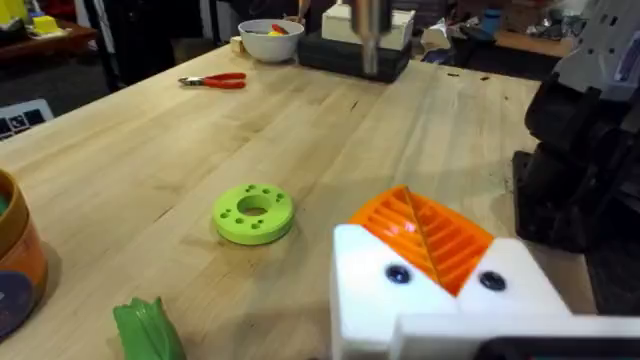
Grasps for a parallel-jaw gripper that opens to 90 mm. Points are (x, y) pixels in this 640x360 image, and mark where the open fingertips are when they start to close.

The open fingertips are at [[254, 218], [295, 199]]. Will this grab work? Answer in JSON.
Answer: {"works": true}

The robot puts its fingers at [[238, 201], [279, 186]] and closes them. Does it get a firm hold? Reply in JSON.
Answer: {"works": false, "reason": "finger_hits_object"}

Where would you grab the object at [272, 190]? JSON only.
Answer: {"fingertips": [[253, 213], [263, 259]]}

